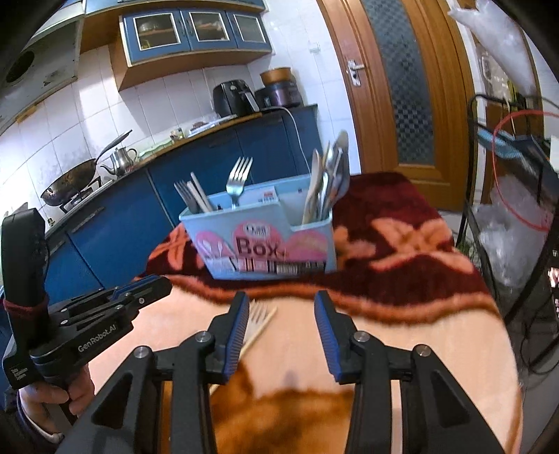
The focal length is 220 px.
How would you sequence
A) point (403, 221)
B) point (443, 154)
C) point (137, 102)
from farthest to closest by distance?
point (443, 154), point (137, 102), point (403, 221)

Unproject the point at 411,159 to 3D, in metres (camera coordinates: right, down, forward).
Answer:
(0.839, -0.533, 1.114)

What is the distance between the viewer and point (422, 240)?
0.26 meters

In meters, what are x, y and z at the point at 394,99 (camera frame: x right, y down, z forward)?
(0.685, -0.857, 0.929)

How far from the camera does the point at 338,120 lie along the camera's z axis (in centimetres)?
130.3

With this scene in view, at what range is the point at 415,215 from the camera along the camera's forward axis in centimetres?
29.2

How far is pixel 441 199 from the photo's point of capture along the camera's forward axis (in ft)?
3.66

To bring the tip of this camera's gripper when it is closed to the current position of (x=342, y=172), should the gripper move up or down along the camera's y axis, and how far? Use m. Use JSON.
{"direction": "up", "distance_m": 0.115}

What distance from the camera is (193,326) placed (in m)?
0.24

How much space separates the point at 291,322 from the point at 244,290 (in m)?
0.09

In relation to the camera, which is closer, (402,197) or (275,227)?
(275,227)

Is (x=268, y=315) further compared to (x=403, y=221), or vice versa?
(x=403, y=221)

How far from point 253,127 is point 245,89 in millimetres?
364

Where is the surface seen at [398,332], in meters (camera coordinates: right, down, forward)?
(0.111, 0.084, 0.166)

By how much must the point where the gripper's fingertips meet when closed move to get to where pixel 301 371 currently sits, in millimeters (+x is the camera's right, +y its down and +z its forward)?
(18, 78, 37)

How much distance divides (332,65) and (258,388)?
162.5 centimetres

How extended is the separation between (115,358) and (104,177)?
1.07 meters

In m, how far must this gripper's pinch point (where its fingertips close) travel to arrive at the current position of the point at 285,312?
0.10

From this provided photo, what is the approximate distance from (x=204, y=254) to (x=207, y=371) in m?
0.24

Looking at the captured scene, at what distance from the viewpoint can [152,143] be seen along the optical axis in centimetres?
101.8

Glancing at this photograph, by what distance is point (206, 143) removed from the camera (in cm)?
80.5

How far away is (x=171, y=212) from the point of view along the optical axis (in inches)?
30.02

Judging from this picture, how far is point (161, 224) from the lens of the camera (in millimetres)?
740

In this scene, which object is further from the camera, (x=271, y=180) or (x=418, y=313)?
(x=271, y=180)

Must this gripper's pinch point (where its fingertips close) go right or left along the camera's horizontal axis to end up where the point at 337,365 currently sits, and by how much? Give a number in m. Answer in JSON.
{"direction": "right", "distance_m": 0.020}

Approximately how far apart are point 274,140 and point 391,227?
101.4 cm

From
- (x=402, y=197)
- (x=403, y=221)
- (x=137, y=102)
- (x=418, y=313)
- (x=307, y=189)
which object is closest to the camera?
(x=418, y=313)
